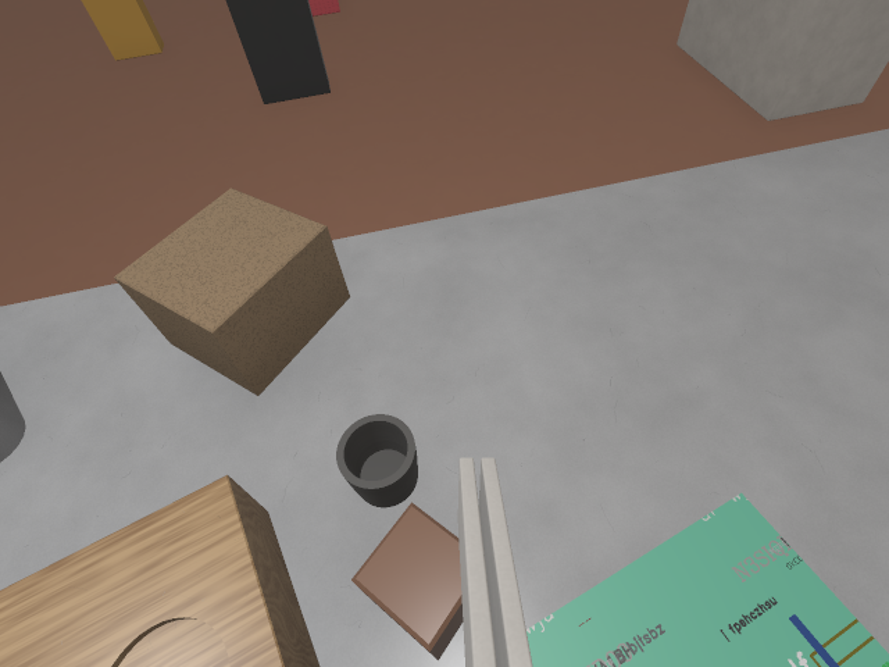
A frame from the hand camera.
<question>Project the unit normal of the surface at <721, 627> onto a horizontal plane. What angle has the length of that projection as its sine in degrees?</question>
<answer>Approx. 0°</answer>
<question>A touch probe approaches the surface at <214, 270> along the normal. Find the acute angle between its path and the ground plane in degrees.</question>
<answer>Approx. 90°</answer>
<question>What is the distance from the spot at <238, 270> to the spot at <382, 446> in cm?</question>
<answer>Approx. 10.4 centimetres</answer>
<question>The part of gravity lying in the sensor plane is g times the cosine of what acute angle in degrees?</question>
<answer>Approx. 53°</answer>
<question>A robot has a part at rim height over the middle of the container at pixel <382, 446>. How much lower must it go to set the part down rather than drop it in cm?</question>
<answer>Approx. 2.5 centimetres</answer>
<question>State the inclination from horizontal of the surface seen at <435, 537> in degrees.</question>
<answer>Approx. 1°</answer>
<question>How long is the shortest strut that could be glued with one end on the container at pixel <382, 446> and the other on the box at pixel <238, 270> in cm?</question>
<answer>Approx. 6.4 centimetres</answer>
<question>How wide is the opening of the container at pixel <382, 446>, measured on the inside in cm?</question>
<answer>Approx. 2.6 centimetres</answer>
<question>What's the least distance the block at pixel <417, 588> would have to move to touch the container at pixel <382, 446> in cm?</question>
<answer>Approx. 1.2 centimetres</answer>
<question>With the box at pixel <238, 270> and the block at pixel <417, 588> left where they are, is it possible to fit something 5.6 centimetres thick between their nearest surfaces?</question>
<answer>Yes</answer>
